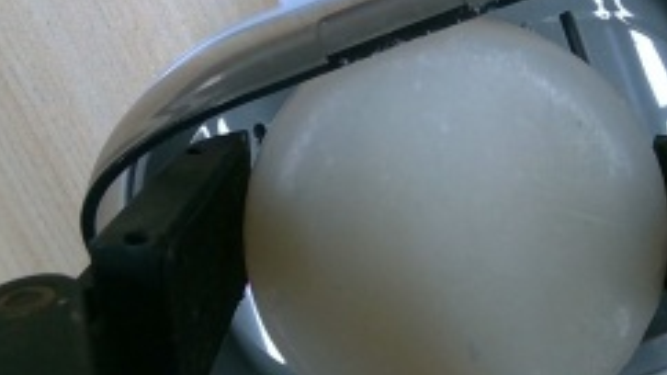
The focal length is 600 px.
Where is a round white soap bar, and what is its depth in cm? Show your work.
Location: (458, 213)
Opposite edges: (263, 312), (656, 167)
Size in pixels = √((656 - 263)² + (312 - 167)²) = 419 px
Actual size ≈ 5.7 cm
Distance = focal length · actual size / size in pixels = 600 · 5.7 / 419 = 8.2 cm
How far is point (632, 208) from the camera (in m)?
0.079
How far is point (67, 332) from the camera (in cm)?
5.9
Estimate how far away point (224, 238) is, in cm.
8.1
